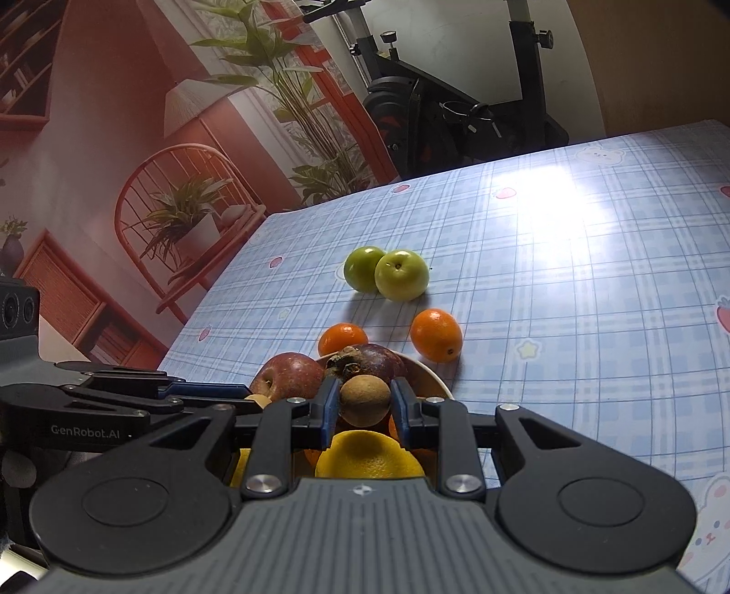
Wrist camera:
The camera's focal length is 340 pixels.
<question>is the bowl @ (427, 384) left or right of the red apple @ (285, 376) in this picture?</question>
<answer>right</answer>
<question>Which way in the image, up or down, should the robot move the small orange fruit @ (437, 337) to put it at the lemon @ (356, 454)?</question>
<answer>down</answer>
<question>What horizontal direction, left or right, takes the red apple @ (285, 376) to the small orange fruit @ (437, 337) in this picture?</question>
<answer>right</answer>
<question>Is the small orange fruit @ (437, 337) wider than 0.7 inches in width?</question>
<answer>yes</answer>
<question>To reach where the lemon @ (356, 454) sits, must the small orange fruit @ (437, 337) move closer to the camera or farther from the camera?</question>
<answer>closer</answer>
